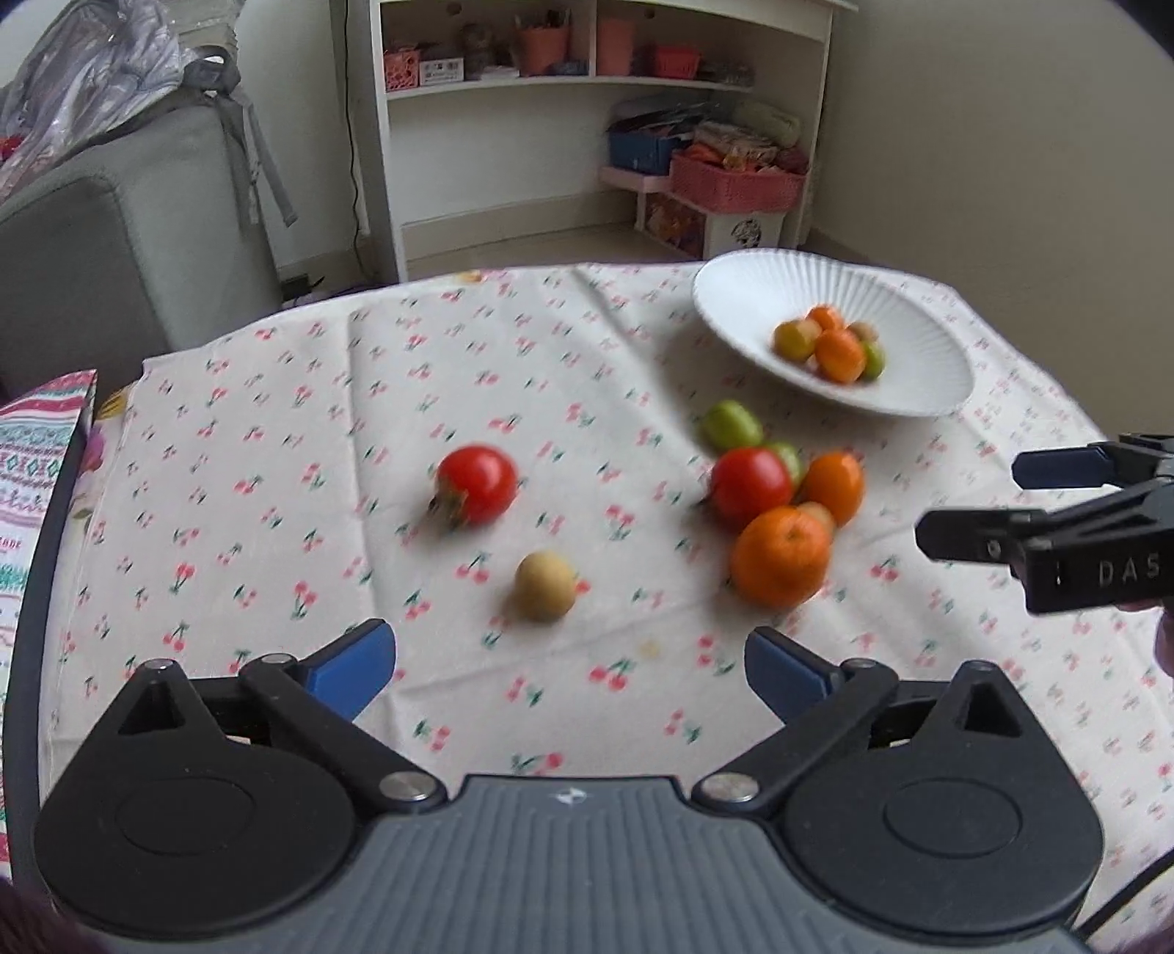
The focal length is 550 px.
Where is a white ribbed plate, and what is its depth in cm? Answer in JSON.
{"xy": [924, 382], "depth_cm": 31.3}
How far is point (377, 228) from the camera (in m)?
0.877
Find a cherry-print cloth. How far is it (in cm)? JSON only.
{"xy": [366, 382], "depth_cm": 32.5}
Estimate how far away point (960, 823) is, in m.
0.043
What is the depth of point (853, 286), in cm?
38.4
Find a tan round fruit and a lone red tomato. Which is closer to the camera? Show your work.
Tan round fruit: pixel (543, 587), depth ≈ 21.4 cm
Lone red tomato: pixel (475, 483), depth ≈ 23.9 cm
Compare the depths: 21.4 < 23.9
Closer to the camera: tan round fruit
